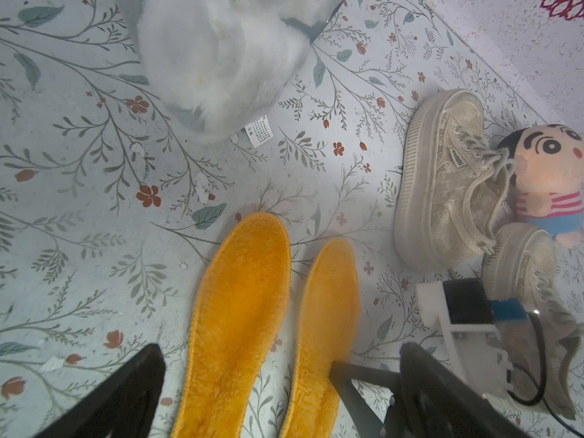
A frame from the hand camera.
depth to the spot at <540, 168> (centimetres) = 35.4
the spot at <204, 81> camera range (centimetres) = 13.9
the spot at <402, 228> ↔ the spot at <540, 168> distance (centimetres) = 24.2
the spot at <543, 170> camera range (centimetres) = 35.2
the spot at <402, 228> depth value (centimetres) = 29.7
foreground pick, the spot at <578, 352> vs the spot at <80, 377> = spot at <80, 377>
